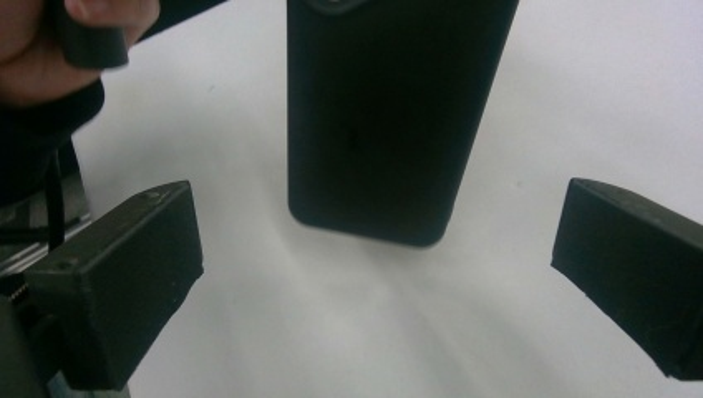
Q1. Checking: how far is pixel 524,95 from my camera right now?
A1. Roughly 26.1 centimeters.

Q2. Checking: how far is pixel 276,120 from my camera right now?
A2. Roughly 29.7 centimeters.

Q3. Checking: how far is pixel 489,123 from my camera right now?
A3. Roughly 25.2 centimeters.

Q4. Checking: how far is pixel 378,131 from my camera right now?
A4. Roughly 15.2 centimeters.

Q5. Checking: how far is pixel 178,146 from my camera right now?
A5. Roughly 30.2 centimeters.

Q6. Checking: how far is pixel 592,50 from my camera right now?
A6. Roughly 27.5 centimeters.

